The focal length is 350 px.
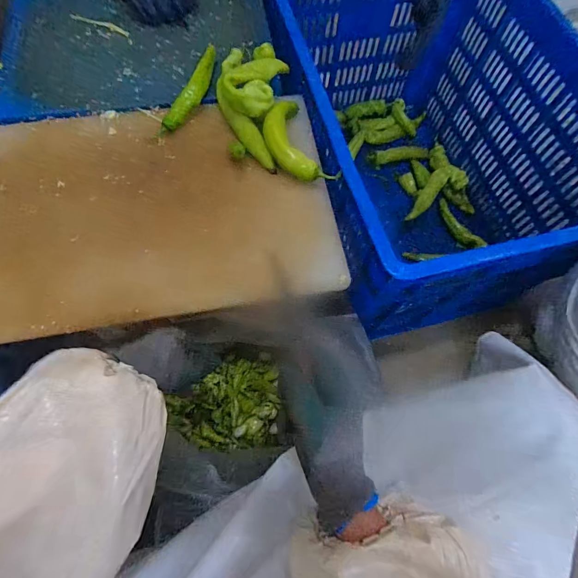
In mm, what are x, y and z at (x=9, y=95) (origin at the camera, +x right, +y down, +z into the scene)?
(-449, -310, 567)

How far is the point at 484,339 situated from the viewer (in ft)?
1.429

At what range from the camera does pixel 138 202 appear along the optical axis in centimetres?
52.0

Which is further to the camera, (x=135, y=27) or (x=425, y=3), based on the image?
(x=425, y=3)

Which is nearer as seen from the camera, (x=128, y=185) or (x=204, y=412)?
(x=128, y=185)

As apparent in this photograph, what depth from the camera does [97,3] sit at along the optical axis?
2.126ft

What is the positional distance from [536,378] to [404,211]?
24.92 inches

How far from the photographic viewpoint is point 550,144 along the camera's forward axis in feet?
2.200

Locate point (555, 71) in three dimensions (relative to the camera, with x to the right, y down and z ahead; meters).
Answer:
(0.477, -0.390, 0.634)

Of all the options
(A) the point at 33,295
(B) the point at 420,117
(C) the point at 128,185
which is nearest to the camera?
(A) the point at 33,295

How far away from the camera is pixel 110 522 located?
0.875 feet

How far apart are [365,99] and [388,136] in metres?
0.118

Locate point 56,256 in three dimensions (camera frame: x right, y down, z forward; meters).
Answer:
(-0.317, -0.044, 0.482)

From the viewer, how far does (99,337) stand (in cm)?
50.9

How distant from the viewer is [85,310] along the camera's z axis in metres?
0.497

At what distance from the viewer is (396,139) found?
1.003 metres

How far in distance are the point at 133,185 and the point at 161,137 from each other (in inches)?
3.70

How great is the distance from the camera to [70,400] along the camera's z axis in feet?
0.870

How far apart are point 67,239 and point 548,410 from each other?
1.952 ft

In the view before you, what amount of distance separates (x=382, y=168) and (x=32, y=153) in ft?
2.549

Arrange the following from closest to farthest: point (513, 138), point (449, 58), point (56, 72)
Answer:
point (56, 72) < point (513, 138) < point (449, 58)

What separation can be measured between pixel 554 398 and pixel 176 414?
0.570m

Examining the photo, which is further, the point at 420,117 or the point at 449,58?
the point at 420,117
